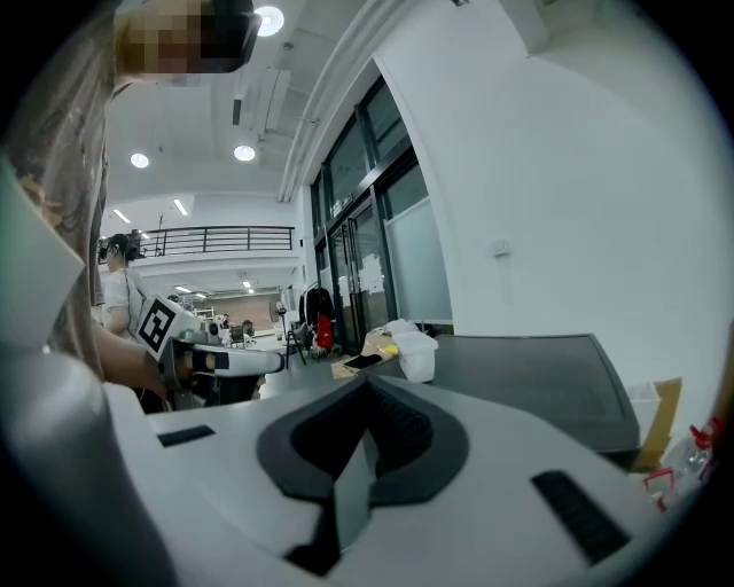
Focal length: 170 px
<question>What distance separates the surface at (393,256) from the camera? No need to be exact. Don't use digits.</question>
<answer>two hundred three centimetres</answer>
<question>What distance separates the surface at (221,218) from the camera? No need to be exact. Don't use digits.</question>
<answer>three hundred eighty-seven centimetres</answer>
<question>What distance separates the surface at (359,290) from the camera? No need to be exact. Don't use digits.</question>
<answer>two hundred sixty-nine centimetres</answer>
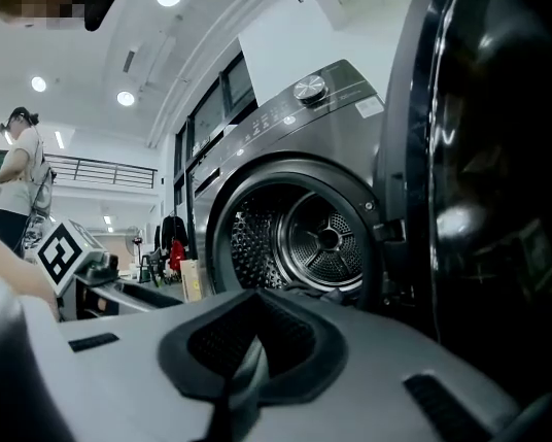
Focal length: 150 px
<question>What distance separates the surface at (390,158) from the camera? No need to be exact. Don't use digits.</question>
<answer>thirteen centimetres</answer>
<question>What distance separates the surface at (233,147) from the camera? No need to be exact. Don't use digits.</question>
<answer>thirty-six centimetres</answer>
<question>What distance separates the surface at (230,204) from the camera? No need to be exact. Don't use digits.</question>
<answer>thirty-nine centimetres</answer>
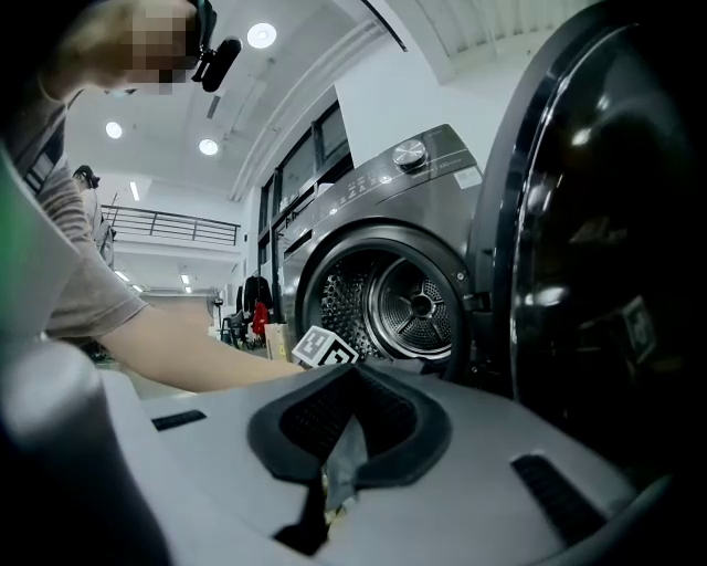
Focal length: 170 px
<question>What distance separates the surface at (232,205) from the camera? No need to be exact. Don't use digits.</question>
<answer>four hundred fifty-one centimetres</answer>
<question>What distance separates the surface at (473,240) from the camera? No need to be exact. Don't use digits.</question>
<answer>sixteen centimetres</answer>
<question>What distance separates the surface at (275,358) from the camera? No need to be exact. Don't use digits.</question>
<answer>one hundred twenty-seven centimetres</answer>
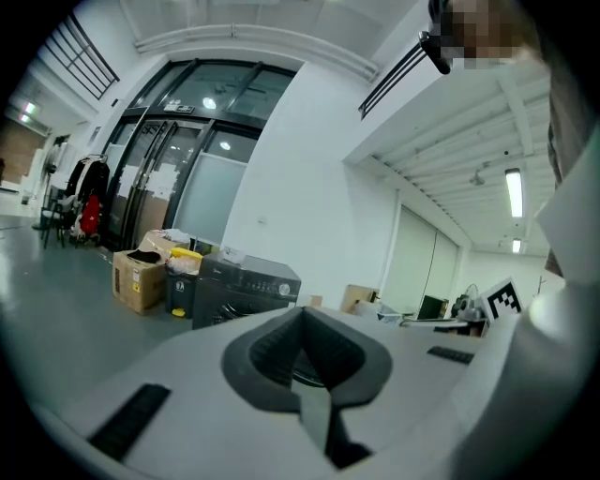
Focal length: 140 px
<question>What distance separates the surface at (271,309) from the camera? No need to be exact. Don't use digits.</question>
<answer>seventy-six centimetres</answer>
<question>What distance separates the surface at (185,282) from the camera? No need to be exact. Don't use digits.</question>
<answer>one hundred eight centimetres</answer>
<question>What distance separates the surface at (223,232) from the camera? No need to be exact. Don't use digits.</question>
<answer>one hundred seventy-nine centimetres</answer>
